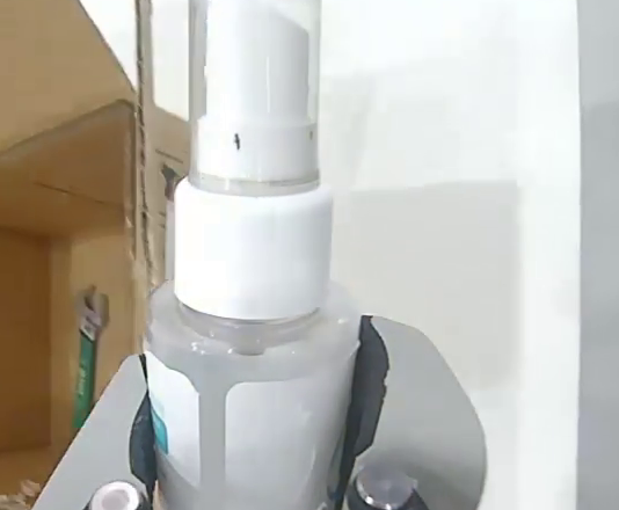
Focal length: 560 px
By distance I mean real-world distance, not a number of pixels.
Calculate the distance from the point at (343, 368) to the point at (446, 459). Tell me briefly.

I get 2.4 centimeters.

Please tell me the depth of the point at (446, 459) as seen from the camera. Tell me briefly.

It's roughly 9.2 centimeters from the lens.

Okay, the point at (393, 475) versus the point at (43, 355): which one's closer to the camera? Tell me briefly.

The point at (393, 475) sits closer.

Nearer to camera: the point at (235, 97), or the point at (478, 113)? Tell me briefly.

Pretty sure it's the point at (235, 97).

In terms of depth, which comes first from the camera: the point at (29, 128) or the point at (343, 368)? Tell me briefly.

It's the point at (343, 368).

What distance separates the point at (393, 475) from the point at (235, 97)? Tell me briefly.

Roughly 6.2 centimeters in a straight line.

